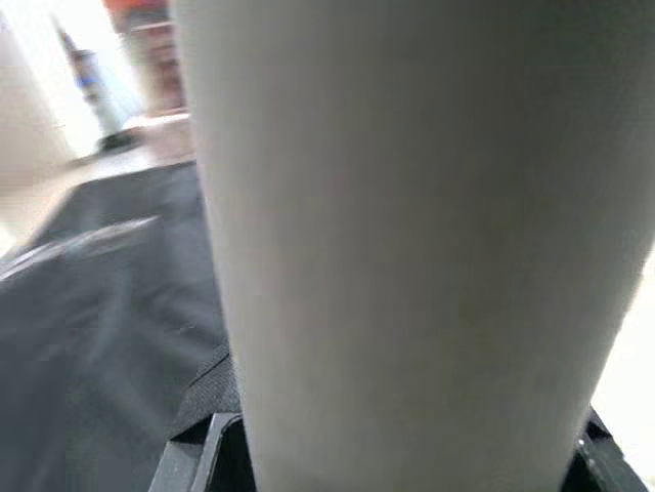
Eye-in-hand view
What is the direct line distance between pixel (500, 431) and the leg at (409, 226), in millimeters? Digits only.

30

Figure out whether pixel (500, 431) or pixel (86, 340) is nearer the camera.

pixel (500, 431)

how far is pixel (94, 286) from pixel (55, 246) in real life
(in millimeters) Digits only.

88

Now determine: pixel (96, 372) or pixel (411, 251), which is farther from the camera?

pixel (96, 372)

